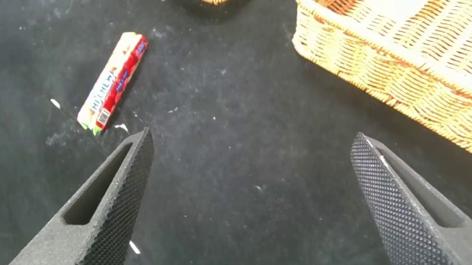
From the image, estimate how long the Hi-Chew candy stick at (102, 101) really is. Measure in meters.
around 0.131 meters
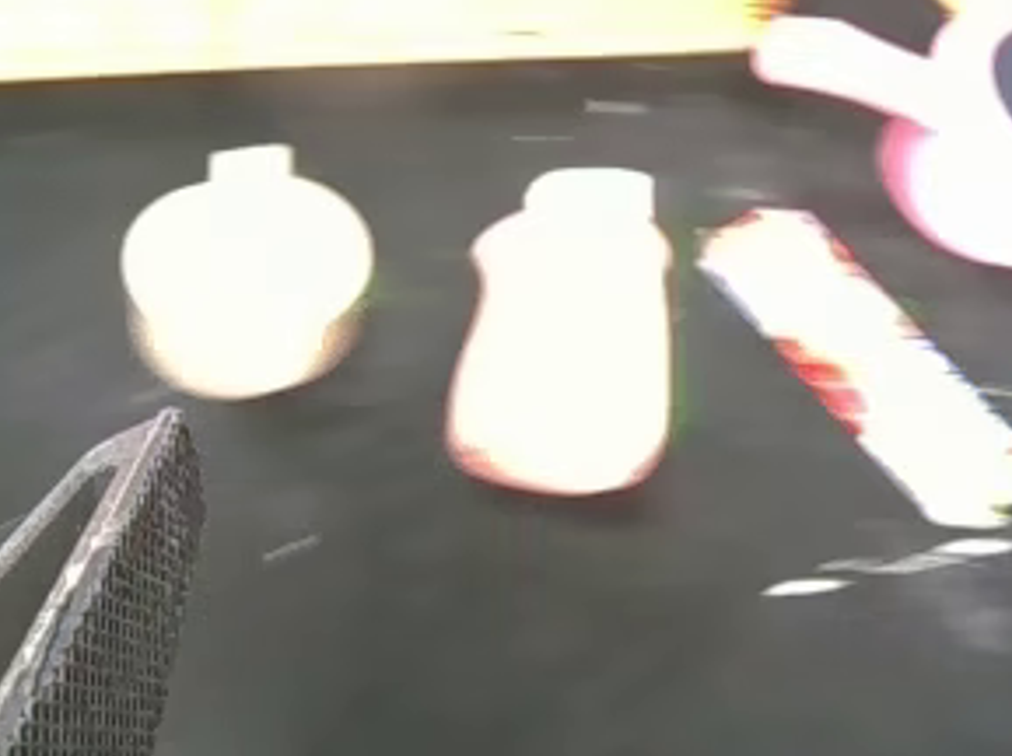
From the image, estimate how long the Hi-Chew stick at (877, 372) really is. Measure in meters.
around 0.140 meters
